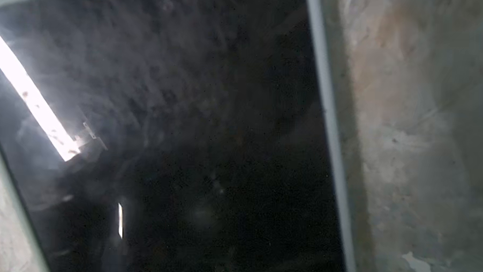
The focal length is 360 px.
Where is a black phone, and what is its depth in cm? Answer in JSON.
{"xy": [149, 74], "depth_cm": 7.4}
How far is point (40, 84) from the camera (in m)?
0.074
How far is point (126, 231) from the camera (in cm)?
8.4
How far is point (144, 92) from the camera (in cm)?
7.5
